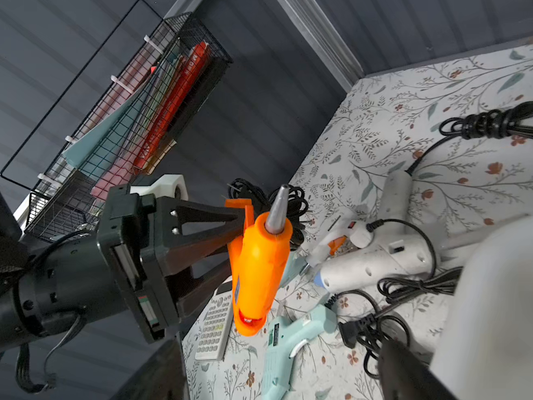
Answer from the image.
Prompt: Using top-left origin pixel coordinates, which of the nozzle at (x=277, y=217) or the mint hot melt glue gun at (x=290, y=334) has the minimum vertical coordinate?
Response: the nozzle

Prompt: If objects in the photo were listed from top to bottom, which of the mint hot melt glue gun at (x=290, y=334) or the nozzle at (x=277, y=217) would come later?
Response: the mint hot melt glue gun

